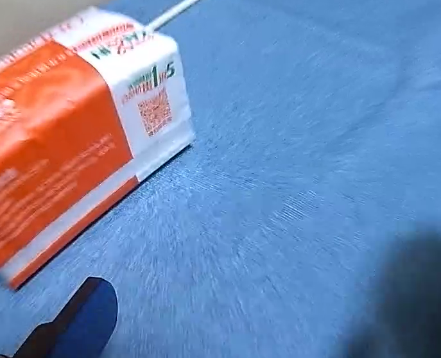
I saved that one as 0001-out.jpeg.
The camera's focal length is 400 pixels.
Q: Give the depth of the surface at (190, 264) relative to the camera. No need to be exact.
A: roughly 0.18 m
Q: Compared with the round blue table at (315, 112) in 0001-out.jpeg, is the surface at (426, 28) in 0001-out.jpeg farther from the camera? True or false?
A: true
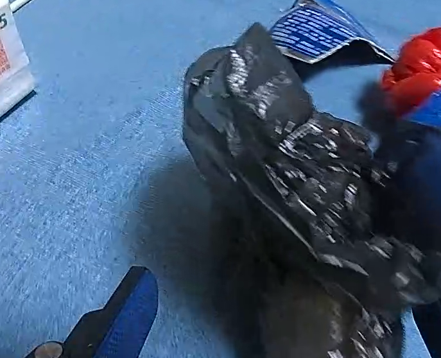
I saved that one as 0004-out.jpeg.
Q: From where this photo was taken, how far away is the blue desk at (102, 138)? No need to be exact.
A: roughly 0.20 m
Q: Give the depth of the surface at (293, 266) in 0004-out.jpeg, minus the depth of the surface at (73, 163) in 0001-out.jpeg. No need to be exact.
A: -0.06 m
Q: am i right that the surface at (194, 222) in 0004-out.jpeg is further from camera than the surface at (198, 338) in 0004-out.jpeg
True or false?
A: true
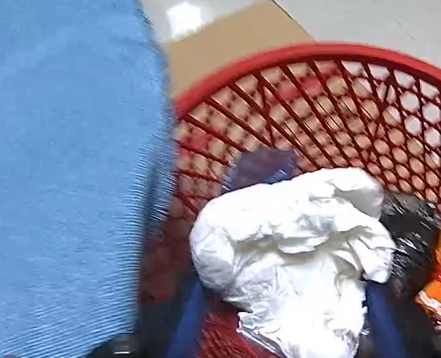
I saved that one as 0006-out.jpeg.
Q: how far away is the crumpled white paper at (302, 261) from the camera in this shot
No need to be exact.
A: roughly 0.10 m
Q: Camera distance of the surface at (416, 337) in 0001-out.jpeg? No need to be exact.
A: roughly 0.14 m
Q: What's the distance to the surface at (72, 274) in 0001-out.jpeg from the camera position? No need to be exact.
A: roughly 0.18 m
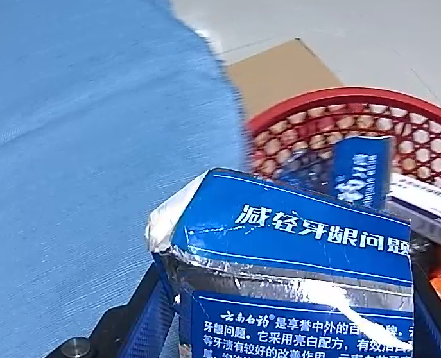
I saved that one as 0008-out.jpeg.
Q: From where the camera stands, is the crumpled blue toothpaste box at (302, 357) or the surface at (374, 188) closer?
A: the crumpled blue toothpaste box at (302, 357)
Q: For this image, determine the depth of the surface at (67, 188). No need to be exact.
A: roughly 0.23 m
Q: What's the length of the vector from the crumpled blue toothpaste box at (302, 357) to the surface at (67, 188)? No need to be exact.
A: roughly 0.19 m
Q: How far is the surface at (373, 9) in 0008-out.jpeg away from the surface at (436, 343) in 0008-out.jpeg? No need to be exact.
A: roughly 1.40 m
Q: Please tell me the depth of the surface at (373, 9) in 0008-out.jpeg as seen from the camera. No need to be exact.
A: roughly 1.23 m
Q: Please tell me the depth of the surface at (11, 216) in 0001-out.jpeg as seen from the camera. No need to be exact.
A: roughly 0.15 m
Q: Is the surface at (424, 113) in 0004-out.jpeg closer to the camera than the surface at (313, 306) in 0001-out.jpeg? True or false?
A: true
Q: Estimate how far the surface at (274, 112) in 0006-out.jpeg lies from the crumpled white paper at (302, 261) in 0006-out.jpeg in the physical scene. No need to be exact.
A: roughly 0.18 m
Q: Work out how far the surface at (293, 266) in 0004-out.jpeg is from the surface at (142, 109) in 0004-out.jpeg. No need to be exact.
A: roughly 0.14 m
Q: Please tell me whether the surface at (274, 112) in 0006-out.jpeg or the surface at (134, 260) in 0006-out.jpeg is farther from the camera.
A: the surface at (274, 112) in 0006-out.jpeg
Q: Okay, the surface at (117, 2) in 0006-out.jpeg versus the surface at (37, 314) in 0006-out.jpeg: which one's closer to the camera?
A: the surface at (37, 314) in 0006-out.jpeg
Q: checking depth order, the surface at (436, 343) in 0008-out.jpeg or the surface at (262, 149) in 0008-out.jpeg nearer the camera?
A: the surface at (436, 343) in 0008-out.jpeg
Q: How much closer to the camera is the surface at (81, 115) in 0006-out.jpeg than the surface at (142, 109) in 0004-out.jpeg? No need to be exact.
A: 0.04 m
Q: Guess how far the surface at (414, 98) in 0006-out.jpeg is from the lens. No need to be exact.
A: roughly 0.23 m
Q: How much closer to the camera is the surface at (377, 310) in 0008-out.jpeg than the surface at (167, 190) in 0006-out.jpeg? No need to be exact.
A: 0.10 m
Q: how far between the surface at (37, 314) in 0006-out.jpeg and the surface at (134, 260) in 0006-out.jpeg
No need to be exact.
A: roughly 0.04 m
